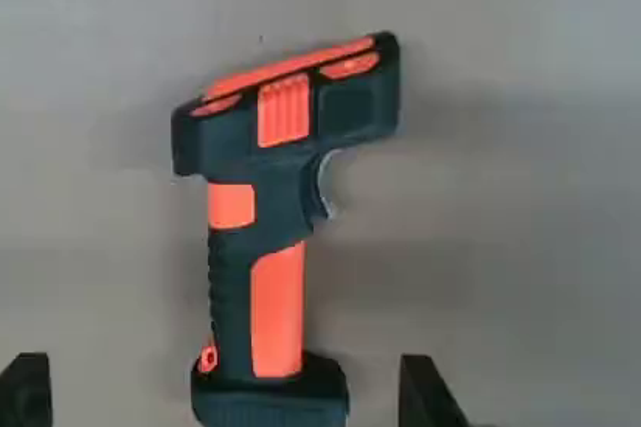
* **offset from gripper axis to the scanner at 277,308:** 1.4 cm to the right and 2.7 cm down.
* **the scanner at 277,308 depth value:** 27.2 cm.
